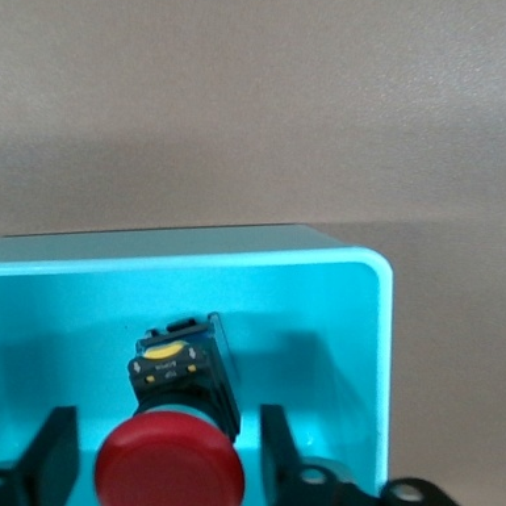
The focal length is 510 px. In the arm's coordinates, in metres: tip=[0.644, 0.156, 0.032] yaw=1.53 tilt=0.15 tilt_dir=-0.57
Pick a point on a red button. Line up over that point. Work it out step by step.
Red button: at (170, 483)
Where the gripper would land: (169, 430)
Error right in the picture ≈ 0.006 m
Error up in the picture ≈ 0.010 m, after correcting for the viewing angle (in raw pixels, the point is below the landing spot)
Picture right, in the arm's axes = (cos(yaw), sin(yaw)) = (cos(1.53), sin(1.53)) = (0.041, 0.999)
Picture up, in the arm's axes = (-sin(yaw), cos(yaw)) = (-0.999, 0.041)
Move = error right × picture right + error up × picture up = 0.006 × (0.041, 0.999) + 0.010 × (-0.999, 0.041) = (-0.010, 0.006) m
Goal = tip + move = (0.644, 0.156) + (-0.010, 0.006) = (0.634, 0.162) m
Length of the move = √((-0.010)² + 0.006²) = 0.012 m
Lined up to begin with (within 0.02 m)? 0.012 < 0.02, so yes
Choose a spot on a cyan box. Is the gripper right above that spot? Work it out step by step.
Cyan box: at (107, 267)
Where the gripper would land: (169, 430)
Error right in the picture ≈ -0.010 m
Error up in the picture ≈ 0.063 m
Picture right, in the arm's axes = (cos(yaw), sin(yaw)) = (cos(1.53), sin(1.53)) = (0.041, 0.999)
Picture up, in the arm's axes = (-sin(yaw), cos(yaw)) = (-0.999, 0.041)
Move = error right × picture right + error up × picture up = -0.010 × (0.041, 0.999) + 0.063 × (-0.999, 0.041) = (-0.063, -0.007) m
Goal = tip + move = (0.644, 0.156) + (-0.063, -0.007) = (0.581, 0.149) m
Length of the move = √((-0.063)² + (-0.007)²) = 0.063 m
Lined up (within 0.02 m)? 0.063 ≥ 0.02, so no
